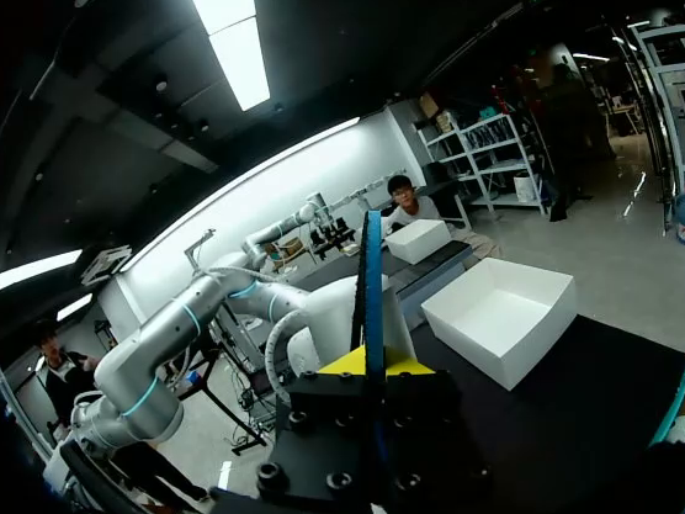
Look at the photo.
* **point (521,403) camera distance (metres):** 0.41
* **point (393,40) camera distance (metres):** 2.87
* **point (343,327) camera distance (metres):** 0.23
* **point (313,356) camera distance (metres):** 0.29
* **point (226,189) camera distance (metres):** 4.27
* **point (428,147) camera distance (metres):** 4.55
